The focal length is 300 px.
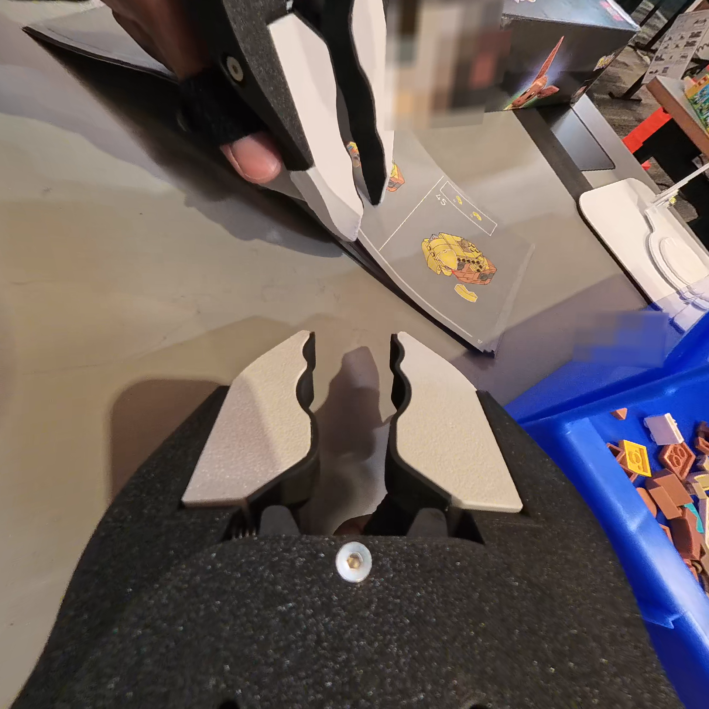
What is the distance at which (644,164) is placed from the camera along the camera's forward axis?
7.599ft

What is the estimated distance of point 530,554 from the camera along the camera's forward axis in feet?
0.181

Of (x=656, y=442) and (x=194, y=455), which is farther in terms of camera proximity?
(x=656, y=442)

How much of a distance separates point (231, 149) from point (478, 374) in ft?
0.581

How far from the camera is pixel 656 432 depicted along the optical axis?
173mm

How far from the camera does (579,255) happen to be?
0.276 metres

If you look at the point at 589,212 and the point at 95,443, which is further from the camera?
the point at 589,212

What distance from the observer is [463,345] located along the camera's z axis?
0.197 metres

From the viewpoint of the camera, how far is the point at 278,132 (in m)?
0.109

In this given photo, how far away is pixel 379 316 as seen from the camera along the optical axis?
0.184m

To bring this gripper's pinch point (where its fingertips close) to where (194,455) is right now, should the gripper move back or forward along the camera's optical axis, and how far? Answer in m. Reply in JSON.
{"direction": "back", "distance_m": 0.073}

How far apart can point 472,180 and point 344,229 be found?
0.579 feet

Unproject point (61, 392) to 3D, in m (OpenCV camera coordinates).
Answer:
(-0.121, 0.016, 0.122)

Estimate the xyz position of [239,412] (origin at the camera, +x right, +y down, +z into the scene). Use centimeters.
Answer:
(-3.2, 1.6, 8.4)

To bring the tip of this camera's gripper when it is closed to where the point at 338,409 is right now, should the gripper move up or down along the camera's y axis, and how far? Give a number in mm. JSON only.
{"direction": "down", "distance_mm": 38}

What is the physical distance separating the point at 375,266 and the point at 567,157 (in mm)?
315

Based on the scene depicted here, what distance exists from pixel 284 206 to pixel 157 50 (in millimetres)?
83

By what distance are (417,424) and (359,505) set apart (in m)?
0.082

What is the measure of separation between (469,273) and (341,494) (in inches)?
6.81

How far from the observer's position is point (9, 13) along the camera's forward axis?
6.98 inches

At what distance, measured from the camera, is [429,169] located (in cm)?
23.7

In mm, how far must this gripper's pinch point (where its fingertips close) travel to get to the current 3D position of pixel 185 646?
117

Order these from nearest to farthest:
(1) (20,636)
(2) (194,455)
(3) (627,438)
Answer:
(2) (194,455), (1) (20,636), (3) (627,438)

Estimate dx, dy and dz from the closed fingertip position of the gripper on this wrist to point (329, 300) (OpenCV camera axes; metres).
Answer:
(-0.014, -0.023, 0.033)

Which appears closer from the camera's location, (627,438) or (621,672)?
(621,672)

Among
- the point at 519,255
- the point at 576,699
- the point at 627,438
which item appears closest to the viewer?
the point at 576,699

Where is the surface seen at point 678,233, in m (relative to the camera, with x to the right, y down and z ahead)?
(0.370, -0.138, 0.340)
